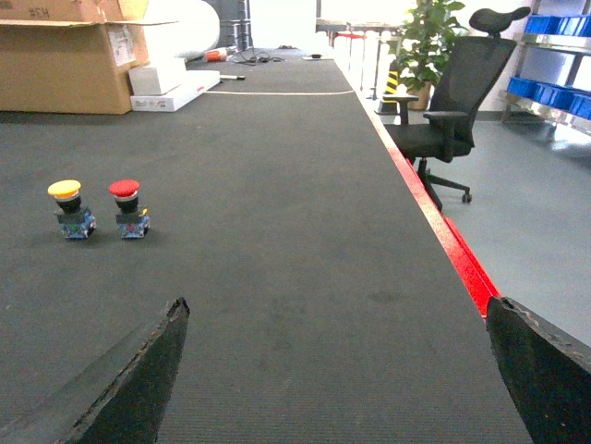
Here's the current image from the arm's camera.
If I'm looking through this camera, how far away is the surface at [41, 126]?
Approx. 39.8in
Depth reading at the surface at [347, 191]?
Approx. 27.0in
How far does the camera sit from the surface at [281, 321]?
Approx. 15.5in
